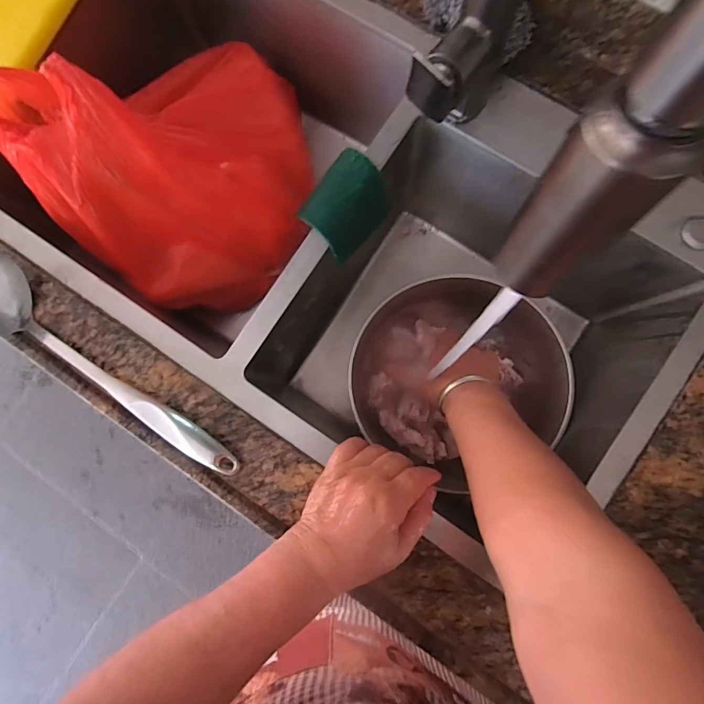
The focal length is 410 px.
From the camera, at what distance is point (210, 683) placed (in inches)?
11.06

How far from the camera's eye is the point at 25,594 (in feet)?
3.905

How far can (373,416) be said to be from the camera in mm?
540

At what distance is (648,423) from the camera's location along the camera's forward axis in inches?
15.15

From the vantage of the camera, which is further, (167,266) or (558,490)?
(167,266)

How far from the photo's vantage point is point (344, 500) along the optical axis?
346 millimetres

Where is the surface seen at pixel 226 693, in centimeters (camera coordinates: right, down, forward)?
(-9.3, 25.0, 29.1)

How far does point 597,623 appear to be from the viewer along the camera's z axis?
0.227m

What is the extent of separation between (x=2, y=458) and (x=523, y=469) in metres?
1.665

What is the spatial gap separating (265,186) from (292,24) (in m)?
0.199

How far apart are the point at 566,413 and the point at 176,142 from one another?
1.741 ft

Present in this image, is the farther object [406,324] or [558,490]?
[406,324]

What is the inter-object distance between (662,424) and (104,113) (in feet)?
1.931

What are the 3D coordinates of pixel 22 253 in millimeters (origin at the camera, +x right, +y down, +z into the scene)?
(-365, -108, 440)

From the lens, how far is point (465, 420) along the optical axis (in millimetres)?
418

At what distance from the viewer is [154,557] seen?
1.159 m

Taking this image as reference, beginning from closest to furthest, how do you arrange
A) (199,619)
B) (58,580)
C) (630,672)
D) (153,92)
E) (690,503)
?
(630,672) < (199,619) < (690,503) < (153,92) < (58,580)

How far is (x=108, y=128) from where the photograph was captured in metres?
0.388

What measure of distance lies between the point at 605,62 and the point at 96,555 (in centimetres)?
162.2

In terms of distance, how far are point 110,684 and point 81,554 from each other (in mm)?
1258

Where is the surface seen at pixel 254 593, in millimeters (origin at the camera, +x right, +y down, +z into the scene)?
(-75, 184, 306)

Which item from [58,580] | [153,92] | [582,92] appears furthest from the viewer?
[58,580]
